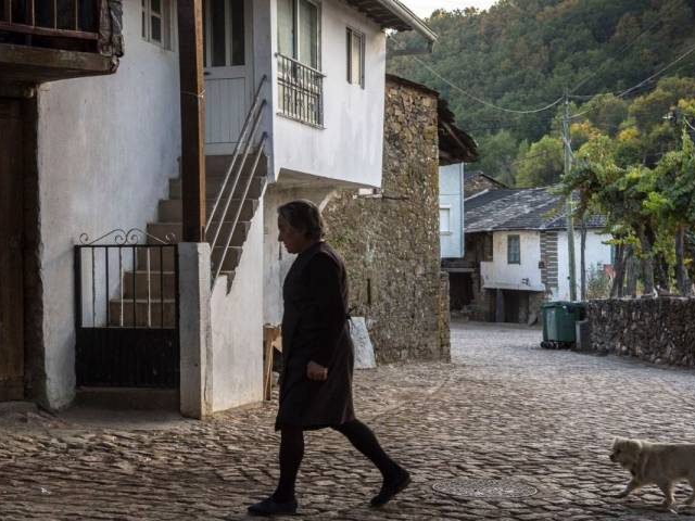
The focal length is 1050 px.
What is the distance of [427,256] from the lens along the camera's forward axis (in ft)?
72.6

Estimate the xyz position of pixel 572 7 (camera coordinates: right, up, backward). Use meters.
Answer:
(12.35, 13.90, -57.60)

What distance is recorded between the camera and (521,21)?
5760 cm

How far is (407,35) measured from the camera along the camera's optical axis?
49.0 meters

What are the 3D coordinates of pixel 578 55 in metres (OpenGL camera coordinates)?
(12.54, 11.12, -57.10)

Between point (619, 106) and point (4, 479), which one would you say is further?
point (619, 106)

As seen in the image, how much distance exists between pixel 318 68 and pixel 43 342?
6487 mm

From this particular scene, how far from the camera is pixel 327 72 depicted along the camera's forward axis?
15.0m

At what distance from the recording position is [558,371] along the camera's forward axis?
19244 millimetres

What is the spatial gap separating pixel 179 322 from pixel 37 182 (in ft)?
6.10

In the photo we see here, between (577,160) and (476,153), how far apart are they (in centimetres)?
413

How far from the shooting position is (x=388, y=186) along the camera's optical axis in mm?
20634

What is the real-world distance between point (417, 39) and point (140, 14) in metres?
36.5

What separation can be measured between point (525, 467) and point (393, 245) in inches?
515

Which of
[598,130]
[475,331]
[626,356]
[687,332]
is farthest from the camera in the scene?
[598,130]

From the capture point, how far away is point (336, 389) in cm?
612

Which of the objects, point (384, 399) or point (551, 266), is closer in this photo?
point (384, 399)

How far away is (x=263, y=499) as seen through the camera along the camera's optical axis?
21.8ft

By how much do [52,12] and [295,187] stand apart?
23.1 feet

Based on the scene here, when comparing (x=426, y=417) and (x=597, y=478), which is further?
(x=426, y=417)

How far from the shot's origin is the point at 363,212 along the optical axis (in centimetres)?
1968

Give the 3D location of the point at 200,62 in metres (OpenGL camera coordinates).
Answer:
(-1.42, 1.91, -10.07)

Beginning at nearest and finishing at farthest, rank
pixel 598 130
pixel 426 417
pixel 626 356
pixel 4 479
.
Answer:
1. pixel 4 479
2. pixel 426 417
3. pixel 626 356
4. pixel 598 130
